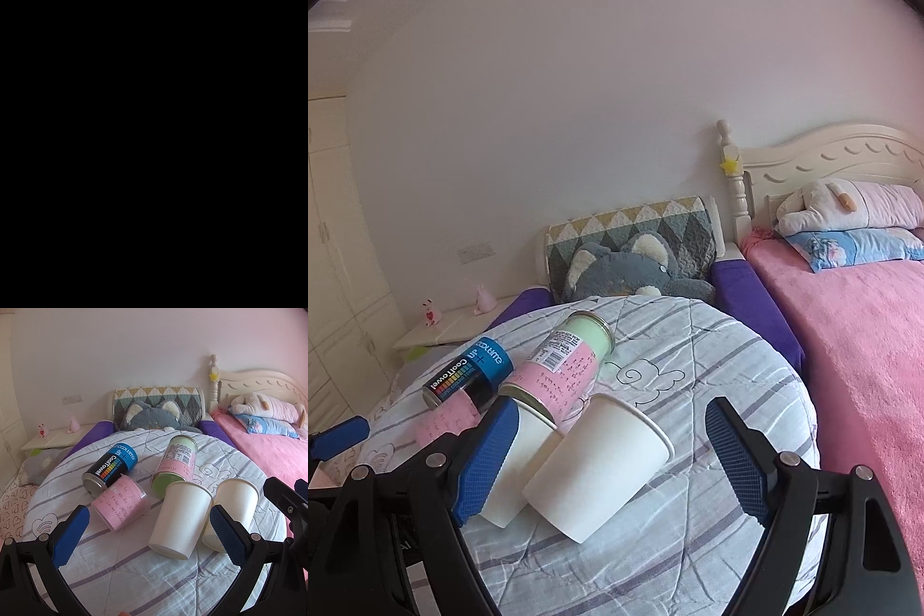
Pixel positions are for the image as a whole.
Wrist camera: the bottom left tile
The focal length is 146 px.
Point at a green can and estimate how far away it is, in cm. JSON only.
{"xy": [176, 465], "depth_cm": 22.9}
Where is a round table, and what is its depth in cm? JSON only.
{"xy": [128, 581], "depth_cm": 13.8}
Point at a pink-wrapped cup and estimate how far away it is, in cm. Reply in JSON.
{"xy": [121, 506], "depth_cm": 18.8}
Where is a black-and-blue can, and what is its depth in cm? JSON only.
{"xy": [110, 470], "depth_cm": 24.6}
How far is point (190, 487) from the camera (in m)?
0.182
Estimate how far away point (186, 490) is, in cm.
18.0
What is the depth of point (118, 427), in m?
1.088
